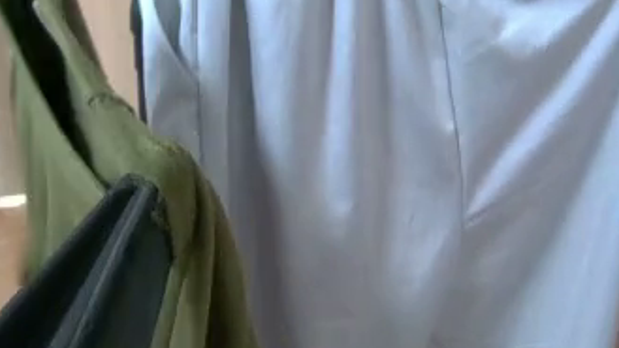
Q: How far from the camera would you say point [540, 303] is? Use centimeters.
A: about 60.5 centimeters
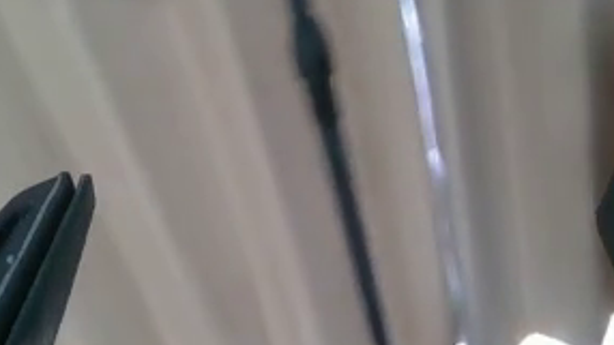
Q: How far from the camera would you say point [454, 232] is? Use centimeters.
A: about 105.9 centimeters
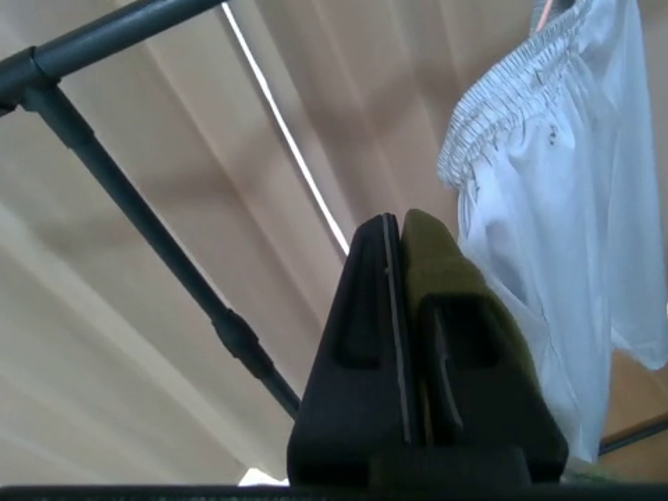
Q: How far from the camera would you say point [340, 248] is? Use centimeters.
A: about 79.1 centimeters
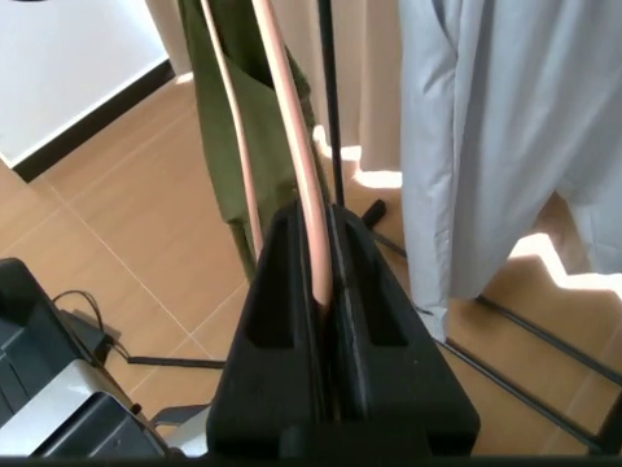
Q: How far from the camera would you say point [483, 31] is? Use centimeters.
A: about 42.1 centimeters
